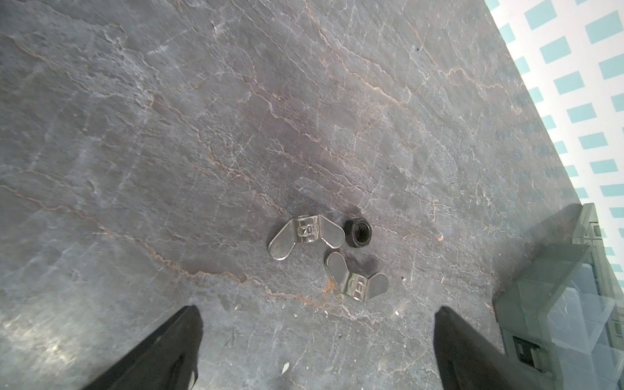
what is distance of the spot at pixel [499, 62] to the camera 34.8 cm
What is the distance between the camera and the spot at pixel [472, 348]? 7.4 cm
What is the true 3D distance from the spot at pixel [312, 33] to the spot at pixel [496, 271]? 33.5 cm
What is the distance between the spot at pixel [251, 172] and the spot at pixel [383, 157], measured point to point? 12.6 cm
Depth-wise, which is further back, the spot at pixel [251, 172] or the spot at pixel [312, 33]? the spot at pixel [312, 33]
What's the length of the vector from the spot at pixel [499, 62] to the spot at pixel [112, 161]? 48.3 cm
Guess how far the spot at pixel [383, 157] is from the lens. 22.2 cm
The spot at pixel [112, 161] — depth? 12.8 cm
